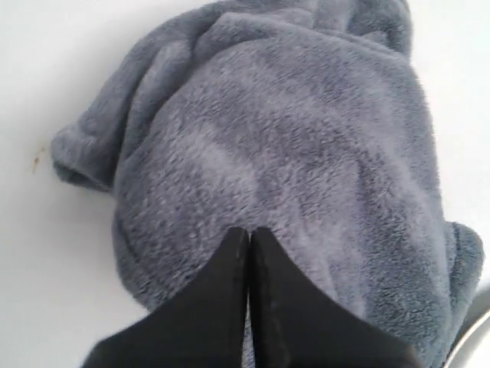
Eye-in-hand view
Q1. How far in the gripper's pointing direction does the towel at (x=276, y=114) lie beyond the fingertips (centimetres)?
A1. about 9.2 centimetres

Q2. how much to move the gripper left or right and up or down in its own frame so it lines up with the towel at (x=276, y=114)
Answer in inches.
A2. right by 0.6 inches, up by 1.2 inches

